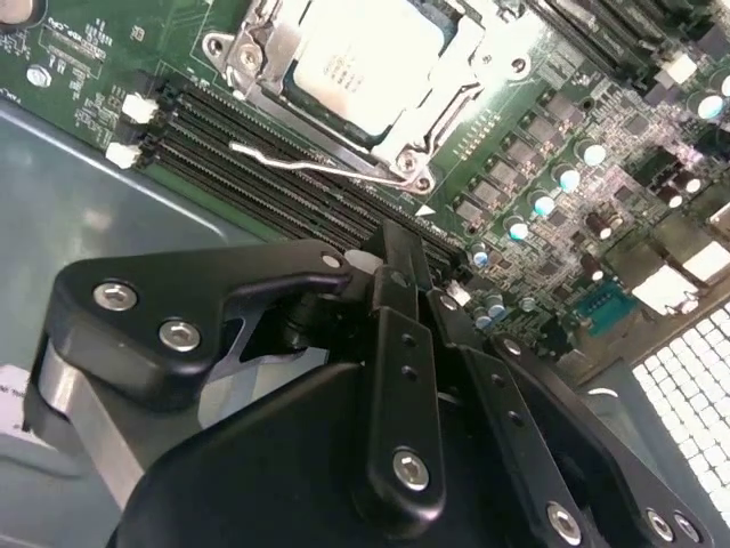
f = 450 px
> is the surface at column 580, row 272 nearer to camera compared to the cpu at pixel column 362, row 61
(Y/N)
N
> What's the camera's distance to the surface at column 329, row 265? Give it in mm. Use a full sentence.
From the lens, the surface at column 329, row 265 is about 111 millimeters away.
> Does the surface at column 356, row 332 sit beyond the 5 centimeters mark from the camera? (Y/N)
Y
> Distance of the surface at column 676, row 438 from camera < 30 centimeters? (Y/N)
Y
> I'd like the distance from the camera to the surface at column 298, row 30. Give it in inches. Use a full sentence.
The distance from the camera to the surface at column 298, row 30 is 6.1 inches.
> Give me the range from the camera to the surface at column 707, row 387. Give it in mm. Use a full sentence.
The camera is separated from the surface at column 707, row 387 by 170 millimeters.
